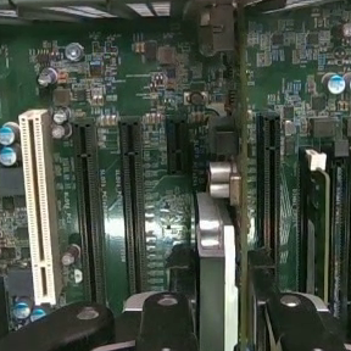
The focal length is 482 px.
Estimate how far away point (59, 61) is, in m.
0.210
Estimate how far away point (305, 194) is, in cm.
21.9
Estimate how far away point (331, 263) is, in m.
0.227
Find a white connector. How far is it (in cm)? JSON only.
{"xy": [38, 210], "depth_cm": 20.7}
